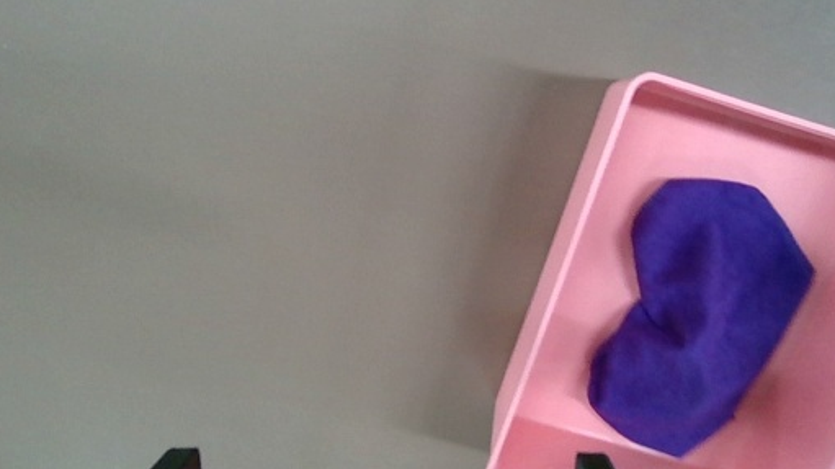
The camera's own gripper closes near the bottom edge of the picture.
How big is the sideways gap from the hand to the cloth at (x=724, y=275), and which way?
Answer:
23.7 cm to the right
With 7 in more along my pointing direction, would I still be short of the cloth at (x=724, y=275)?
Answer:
yep
